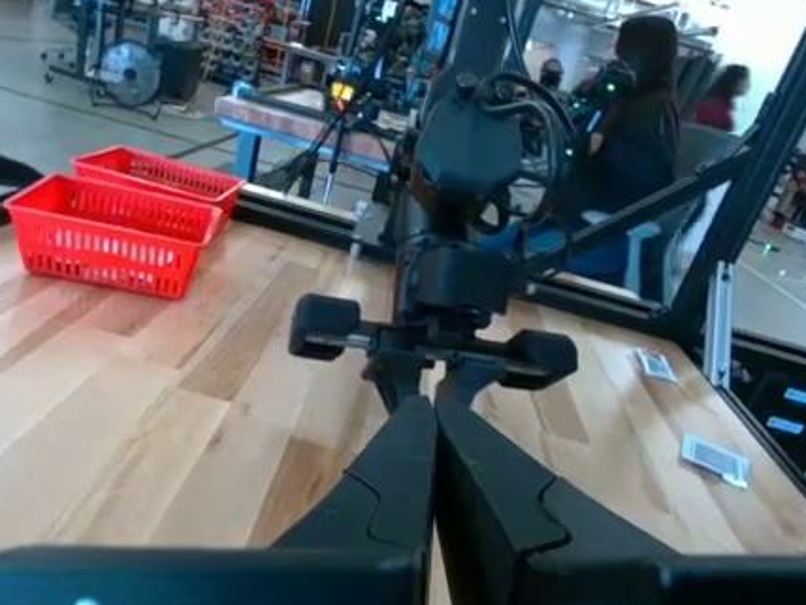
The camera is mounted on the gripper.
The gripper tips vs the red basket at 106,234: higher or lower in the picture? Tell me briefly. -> In the picture, the gripper tips appear lower than the red basket at 106,234.
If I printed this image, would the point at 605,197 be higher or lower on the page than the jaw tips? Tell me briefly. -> In the image, the point at 605,197 appears higher than the jaw tips.
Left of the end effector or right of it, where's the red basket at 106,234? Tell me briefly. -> Confirmed: left.
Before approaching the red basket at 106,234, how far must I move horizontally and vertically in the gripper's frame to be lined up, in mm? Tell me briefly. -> It's 233mm left and 40mm down.
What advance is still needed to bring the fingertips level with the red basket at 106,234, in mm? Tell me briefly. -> Roughly 381mm ahead of the tips.
